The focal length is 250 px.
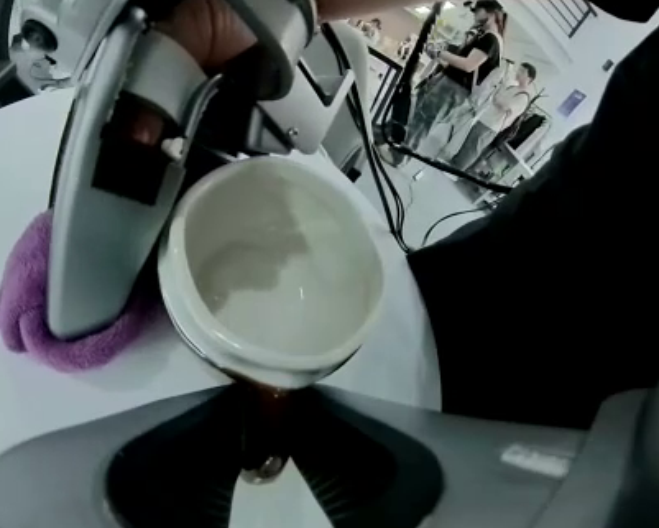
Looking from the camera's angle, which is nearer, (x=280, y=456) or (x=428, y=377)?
(x=280, y=456)

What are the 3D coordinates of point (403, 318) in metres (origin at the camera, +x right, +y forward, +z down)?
(0.072, 0.244, 0.052)

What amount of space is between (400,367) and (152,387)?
0.628 feet

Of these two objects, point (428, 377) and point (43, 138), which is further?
point (428, 377)

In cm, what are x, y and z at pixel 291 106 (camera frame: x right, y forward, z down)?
(-1.5, 11.1, -7.8)

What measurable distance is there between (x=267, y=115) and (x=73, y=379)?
0.162 metres

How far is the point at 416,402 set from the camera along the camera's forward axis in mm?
205

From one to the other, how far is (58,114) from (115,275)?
219 millimetres

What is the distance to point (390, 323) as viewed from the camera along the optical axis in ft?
0.754

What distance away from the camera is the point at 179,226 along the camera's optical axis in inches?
3.16

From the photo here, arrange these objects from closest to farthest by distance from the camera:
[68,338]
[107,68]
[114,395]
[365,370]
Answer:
[107,68], [68,338], [114,395], [365,370]

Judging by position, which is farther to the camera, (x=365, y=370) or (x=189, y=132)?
(x=365, y=370)

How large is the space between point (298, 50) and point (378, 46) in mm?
2140

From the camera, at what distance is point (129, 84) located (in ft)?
0.141

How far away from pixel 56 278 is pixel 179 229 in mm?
48

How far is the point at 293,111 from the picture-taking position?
0.113 meters

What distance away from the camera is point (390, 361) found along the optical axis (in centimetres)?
20.9

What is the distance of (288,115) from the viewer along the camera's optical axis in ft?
0.367

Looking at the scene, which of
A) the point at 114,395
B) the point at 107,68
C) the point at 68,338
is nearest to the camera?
the point at 107,68

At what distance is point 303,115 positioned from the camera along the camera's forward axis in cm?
12.0

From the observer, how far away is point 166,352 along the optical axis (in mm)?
108

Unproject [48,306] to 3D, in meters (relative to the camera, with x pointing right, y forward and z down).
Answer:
(-0.094, 0.050, 0.015)

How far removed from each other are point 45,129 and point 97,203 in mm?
198
